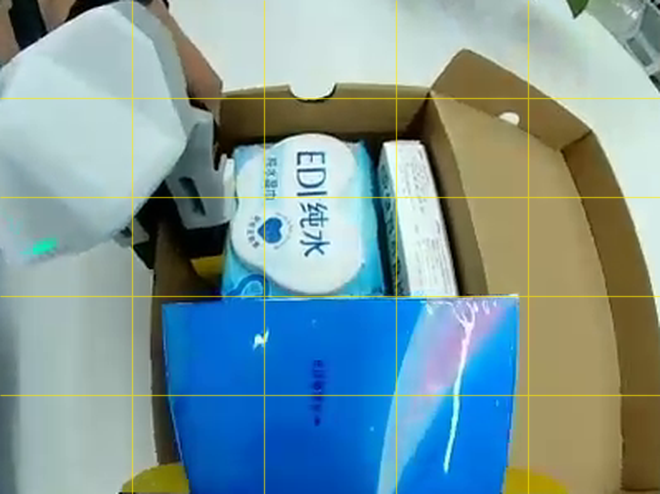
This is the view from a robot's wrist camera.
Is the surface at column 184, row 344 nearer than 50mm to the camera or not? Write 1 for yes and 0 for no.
0

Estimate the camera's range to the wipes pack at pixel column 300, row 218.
195mm

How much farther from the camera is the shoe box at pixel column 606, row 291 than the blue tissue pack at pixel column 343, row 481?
144mm

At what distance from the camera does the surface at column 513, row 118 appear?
229mm

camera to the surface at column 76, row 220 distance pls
74mm

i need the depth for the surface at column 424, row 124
218mm

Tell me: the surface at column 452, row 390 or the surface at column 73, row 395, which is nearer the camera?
The surface at column 452, row 390

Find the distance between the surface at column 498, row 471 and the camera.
62mm

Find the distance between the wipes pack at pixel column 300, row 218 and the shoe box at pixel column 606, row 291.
231mm

